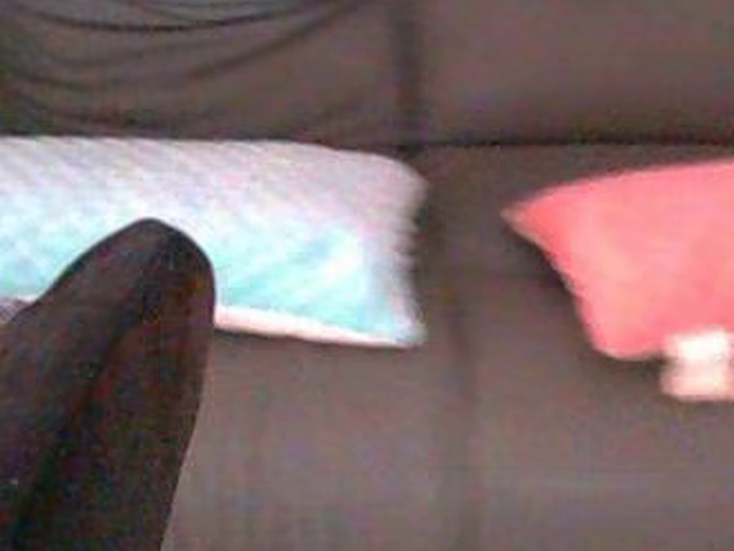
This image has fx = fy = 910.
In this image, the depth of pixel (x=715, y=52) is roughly 950 mm.
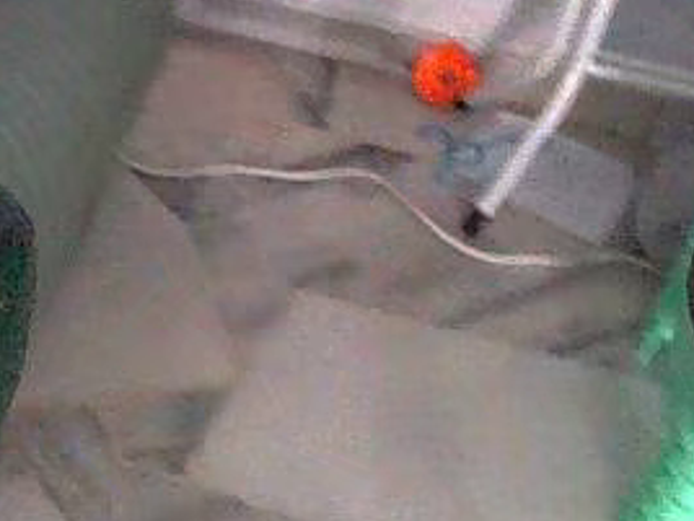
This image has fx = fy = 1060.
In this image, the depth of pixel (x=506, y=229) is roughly 1234 mm.
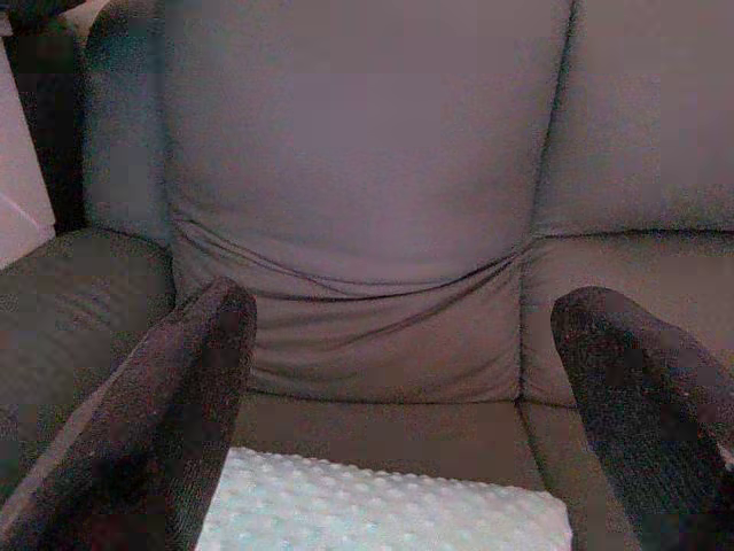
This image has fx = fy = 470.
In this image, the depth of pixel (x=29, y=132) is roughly 594 mm.
